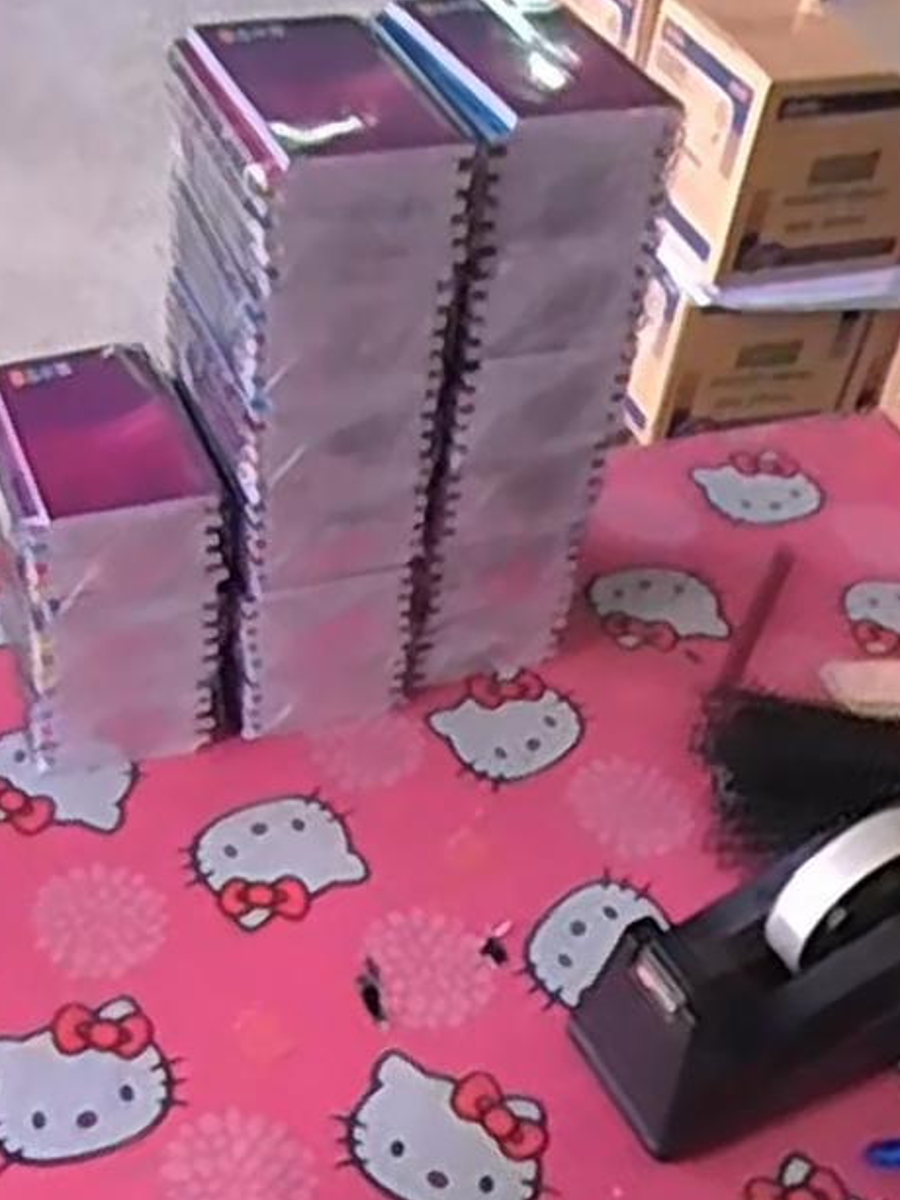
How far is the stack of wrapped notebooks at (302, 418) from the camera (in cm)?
77.1
